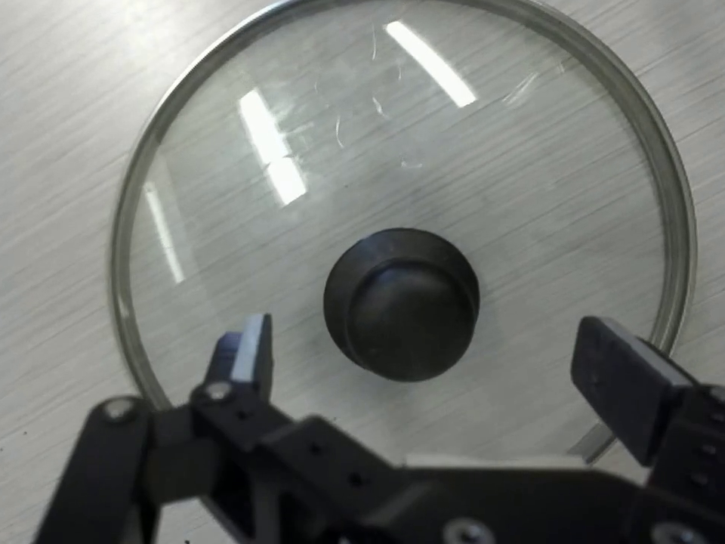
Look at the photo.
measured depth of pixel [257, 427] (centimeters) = 10.3
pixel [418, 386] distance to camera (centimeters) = 26.7
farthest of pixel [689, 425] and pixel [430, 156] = pixel [430, 156]
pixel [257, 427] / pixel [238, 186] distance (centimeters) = 15.8
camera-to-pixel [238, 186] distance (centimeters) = 24.2
